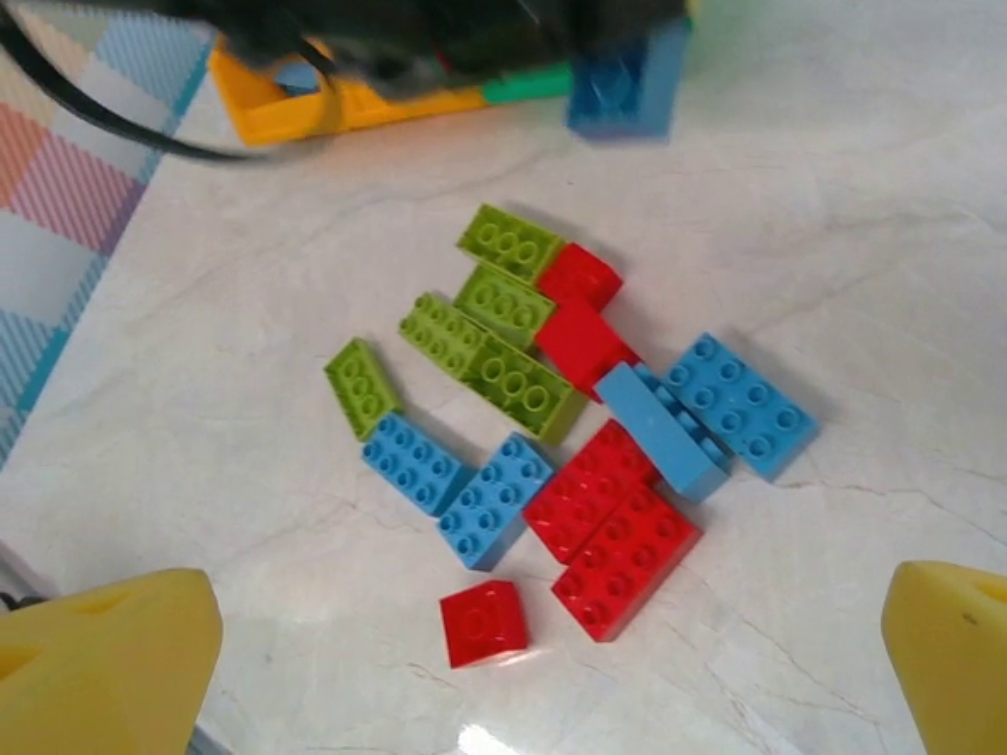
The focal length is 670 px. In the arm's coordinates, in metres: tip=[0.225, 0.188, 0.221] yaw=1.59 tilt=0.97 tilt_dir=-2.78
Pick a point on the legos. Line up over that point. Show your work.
Legos: at (596, 472)
Spot straight below the gripper: (784, 635)
Offset right in the picture ~ -0.070 m
Offset up in the picture ~ 0.070 m
Picture right, in the arm's axes = (cos(yaw), sin(yaw)) = (cos(1.59), sin(1.59)) = (-0.019, 1.000)
Picture up, in the arm's axes = (-sin(yaw), cos(yaw)) = (-1.000, -0.019)
Move = offset right * picture right + offset up * picture up = -0.070 * (-0.019, 1.000) + 0.070 * (-1.000, -0.019) = (-0.069, -0.071) m
New position = tip + move = (0.225, 0.188) + (-0.069, -0.071) = (0.156, 0.117) m
Distance to move = sqrt((-0.069)**2 + (-0.071)**2) = 0.099 m
Lined up before moving (within 0.02 m)? 0.099 >= 0.02, so no
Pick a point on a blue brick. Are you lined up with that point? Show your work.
Blue brick: at (628, 81)
Spot straight below the gripper: (784, 635)
Offset right in the picture ~ 0.001 m
Offset up in the picture ~ 0.153 m
Picture right, in the arm's axes = (cos(yaw), sin(yaw)) = (cos(1.59), sin(1.59)) = (-0.019, 1.000)
Picture up, in the arm's axes = (-sin(yaw), cos(yaw)) = (-1.000, -0.019)
Move = offset right * picture right + offset up * picture up = 0.001 * (-0.019, 1.000) + 0.153 * (-1.000, -0.019) = (-0.153, -0.002) m
New position = tip + move = (0.225, 0.188) + (-0.153, -0.002) = (0.072, 0.186) m
Distance to move = sqrt((-0.153)**2 + (-0.002)**2) = 0.153 m
Lined up (within 0.02 m)? 0.153 >= 0.02, so no
